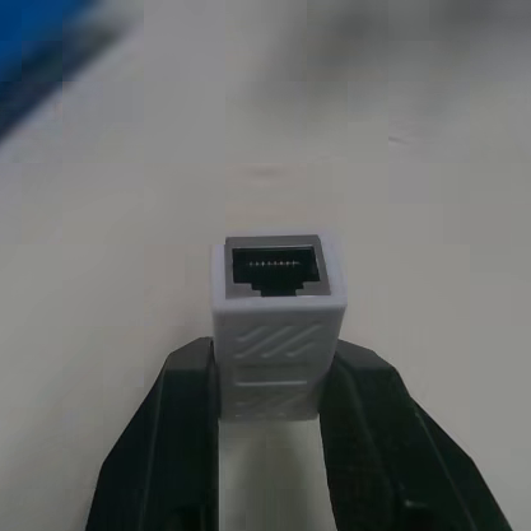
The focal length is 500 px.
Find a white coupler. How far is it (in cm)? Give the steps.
Pixel: (276, 318)
Opposite edges: (213, 327), (340, 327)
Apparent size = 340 - 213 = 127 px
True size ~ 2.0 cm
Depth = focal length * true size / apparent size = 500 * 2.0 / 127 = 7.9 cm
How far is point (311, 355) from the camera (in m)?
0.084
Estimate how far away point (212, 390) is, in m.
0.077
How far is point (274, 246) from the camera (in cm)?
8.2
